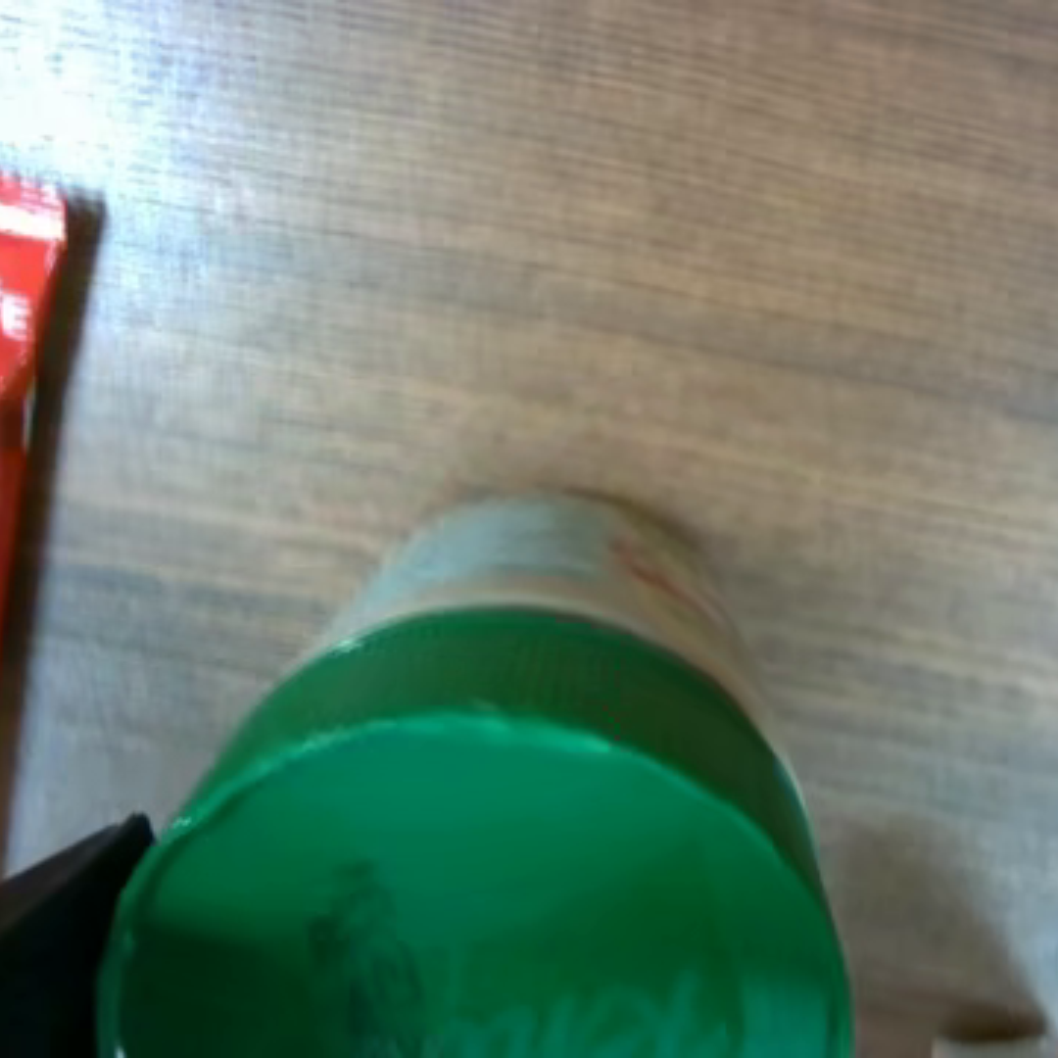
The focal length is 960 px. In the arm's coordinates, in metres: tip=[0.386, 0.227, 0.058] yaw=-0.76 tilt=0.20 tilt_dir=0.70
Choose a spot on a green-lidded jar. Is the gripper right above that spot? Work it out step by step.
Green-lidded jar: pixel (477, 868)
Spot straight below the gripper: (620, 876)
Error right in the image ≈ -0.011 m
Error up in the image ≈ 0.014 m
Image right, in the arm's axes = (cos(yaw), sin(yaw)) = (cos(-0.76), sin(-0.76)) = (0.725, -0.689)
Image up, in the arm's axes = (-sin(yaw), cos(yaw)) = (0.689, 0.725)
Move = error right × image right + error up × image up = -0.011 × (0.725, -0.689) + 0.014 × (0.689, 0.725) = (0.002, 0.018) m
Goal = tip + move = (0.386, 0.227) + (0.002, 0.018) = (0.388, 0.245) m
Distance to move = √(0.002² + 0.018²) = 0.018 m
Lined up (within 0.02 m)? 0.018 < 0.02, so yes
